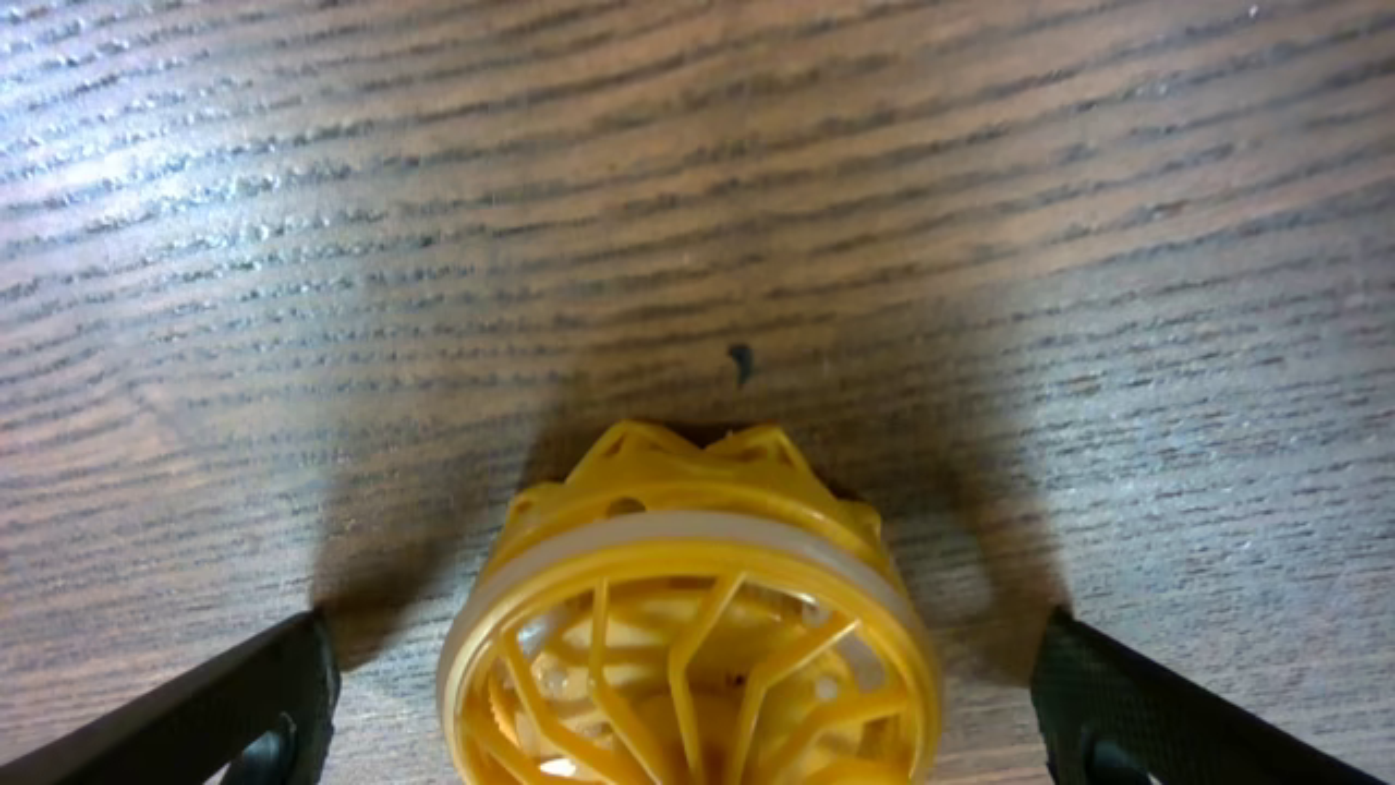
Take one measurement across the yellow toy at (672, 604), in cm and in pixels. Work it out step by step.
Actual size ≈ 4.2 cm
Edges: (467, 604), (910, 604)
Size in pixels = 910 - 467 = 443 px
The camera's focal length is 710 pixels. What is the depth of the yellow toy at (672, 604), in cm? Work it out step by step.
Depth = focal length * actual size / size in pixels = 710 * 4.2 / 443 = 6.7 cm
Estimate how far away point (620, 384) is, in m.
0.080
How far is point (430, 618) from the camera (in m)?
0.095
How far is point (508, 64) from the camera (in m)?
0.067
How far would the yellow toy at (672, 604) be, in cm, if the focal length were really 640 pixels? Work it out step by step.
Depth = focal length * actual size / size in pixels = 640 * 4.2 / 443 = 6.1 cm
